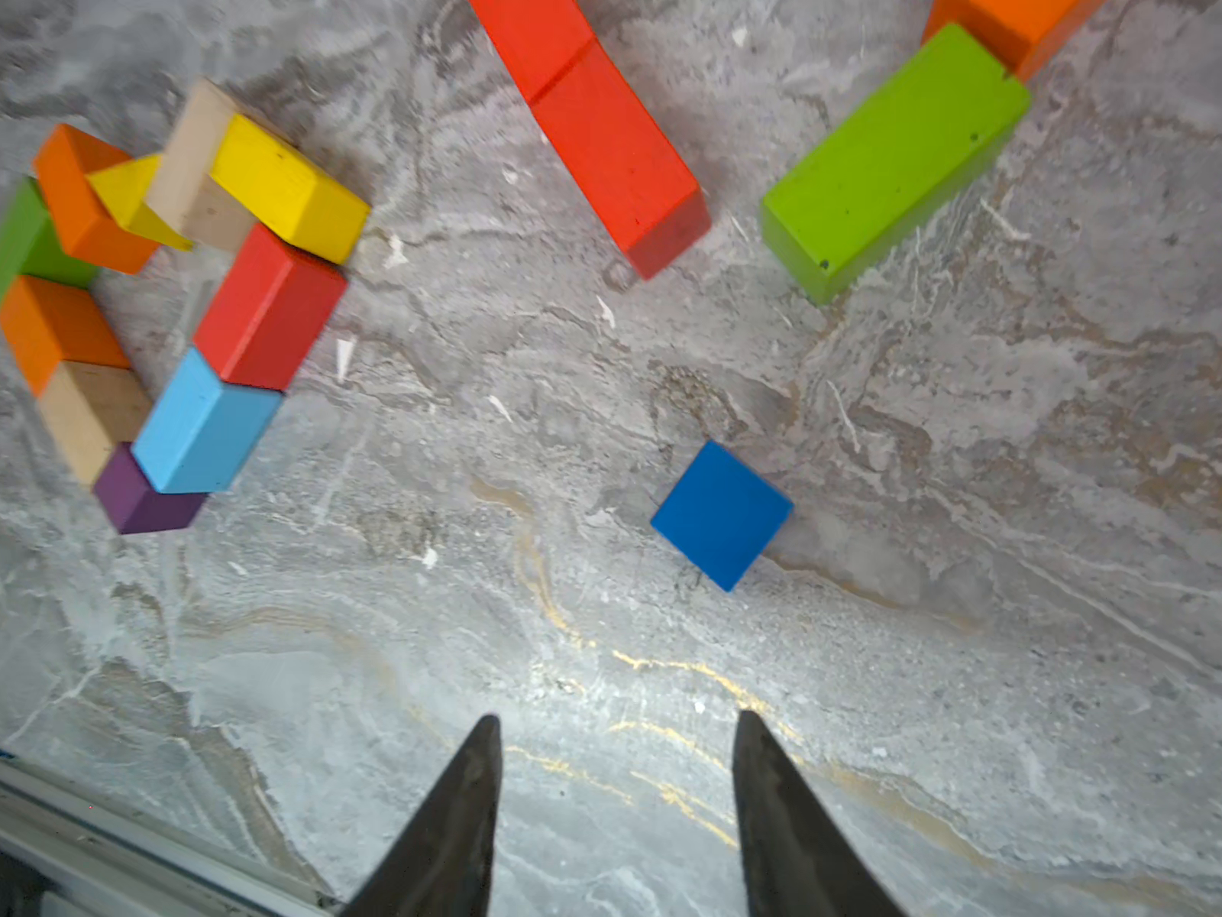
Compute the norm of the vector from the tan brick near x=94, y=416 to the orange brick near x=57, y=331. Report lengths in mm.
~58 mm
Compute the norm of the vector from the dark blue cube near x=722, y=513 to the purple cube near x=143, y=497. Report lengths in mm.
~255 mm
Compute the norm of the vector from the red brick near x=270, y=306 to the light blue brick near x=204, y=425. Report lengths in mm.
~58 mm
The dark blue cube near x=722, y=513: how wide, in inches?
1.2 in
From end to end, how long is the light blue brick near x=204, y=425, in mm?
It's about 57 mm long.
